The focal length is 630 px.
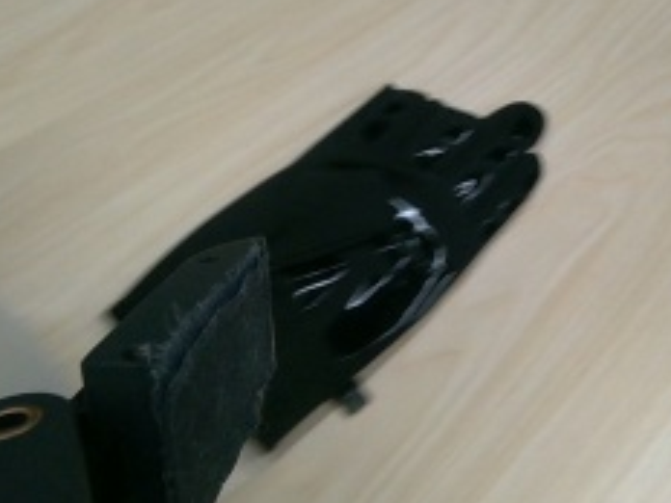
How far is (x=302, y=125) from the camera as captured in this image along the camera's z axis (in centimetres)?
32.8

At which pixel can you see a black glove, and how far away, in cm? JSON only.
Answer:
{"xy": [365, 244], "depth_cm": 28.7}

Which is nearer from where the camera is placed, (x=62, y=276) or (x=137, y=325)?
(x=137, y=325)

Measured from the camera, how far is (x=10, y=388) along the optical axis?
268 millimetres

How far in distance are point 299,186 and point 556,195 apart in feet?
0.431

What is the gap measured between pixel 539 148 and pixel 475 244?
7.7 centimetres

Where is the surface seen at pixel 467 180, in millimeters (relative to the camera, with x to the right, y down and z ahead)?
(65, -35, 300)

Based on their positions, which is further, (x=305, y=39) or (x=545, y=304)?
(x=305, y=39)

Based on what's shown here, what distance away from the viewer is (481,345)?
10.84 inches

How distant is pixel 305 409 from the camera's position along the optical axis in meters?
0.257

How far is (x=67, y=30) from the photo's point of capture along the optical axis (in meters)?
0.352

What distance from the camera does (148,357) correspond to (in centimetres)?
6.6

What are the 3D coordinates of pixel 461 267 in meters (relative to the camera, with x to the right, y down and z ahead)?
(0.059, 0.007, 0.285)

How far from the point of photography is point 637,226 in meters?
0.304

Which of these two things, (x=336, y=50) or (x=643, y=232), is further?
(x=336, y=50)

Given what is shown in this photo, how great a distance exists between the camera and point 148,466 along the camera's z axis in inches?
2.68

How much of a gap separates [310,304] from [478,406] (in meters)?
0.084

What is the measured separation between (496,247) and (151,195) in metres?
0.164
